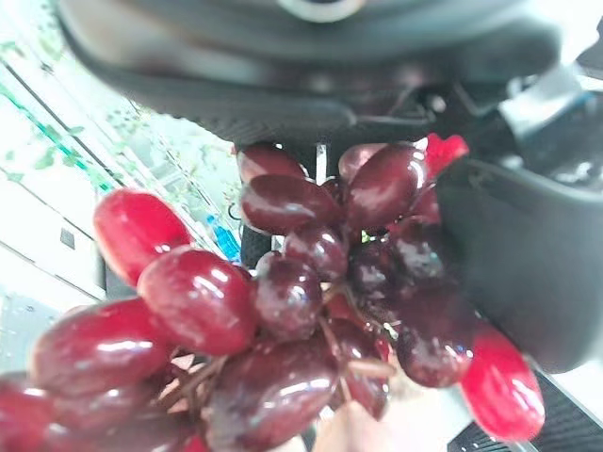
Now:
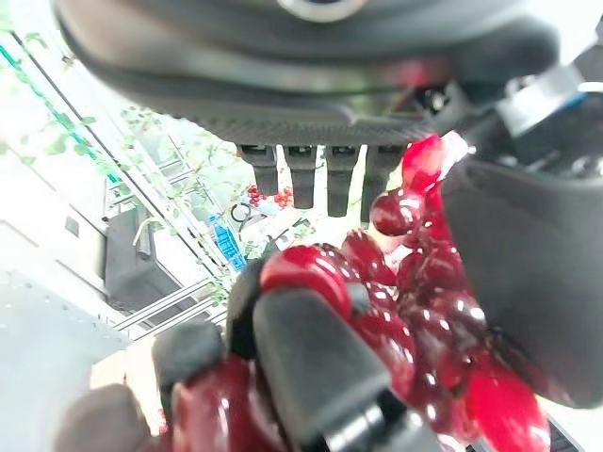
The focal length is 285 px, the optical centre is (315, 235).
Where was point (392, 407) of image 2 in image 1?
moved
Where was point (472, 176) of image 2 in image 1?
on the gripper
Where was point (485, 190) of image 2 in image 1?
on the gripper
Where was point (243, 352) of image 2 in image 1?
moved
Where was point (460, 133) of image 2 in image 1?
on the gripper
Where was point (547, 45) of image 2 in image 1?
on the gripper
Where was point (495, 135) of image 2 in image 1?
on the gripper
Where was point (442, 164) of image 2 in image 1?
hidden
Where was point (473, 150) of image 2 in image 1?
on the gripper
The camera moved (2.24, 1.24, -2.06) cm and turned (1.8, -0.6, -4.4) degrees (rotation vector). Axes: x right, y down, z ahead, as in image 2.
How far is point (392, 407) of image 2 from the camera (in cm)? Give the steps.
Same point in image 1: it moved, so can't triangulate
Depth by eye ≈ 6.4 cm
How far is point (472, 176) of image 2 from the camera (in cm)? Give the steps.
Same point in image 1: it moves with the camera, so can't triangulate
Depth by eye ≈ 6.7 cm
